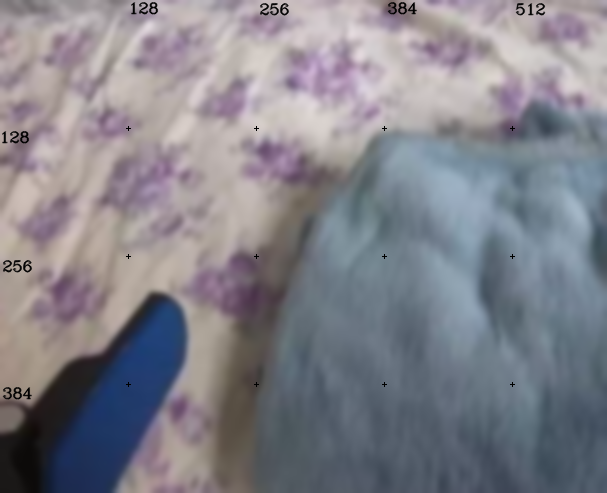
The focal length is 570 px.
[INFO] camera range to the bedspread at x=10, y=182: 39.7 centimetres
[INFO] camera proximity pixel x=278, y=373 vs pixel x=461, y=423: pixel x=461, y=423
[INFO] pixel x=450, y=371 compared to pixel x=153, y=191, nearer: pixel x=450, y=371
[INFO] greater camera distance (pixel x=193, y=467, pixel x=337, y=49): pixel x=337, y=49
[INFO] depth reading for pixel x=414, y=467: 19.2 centimetres
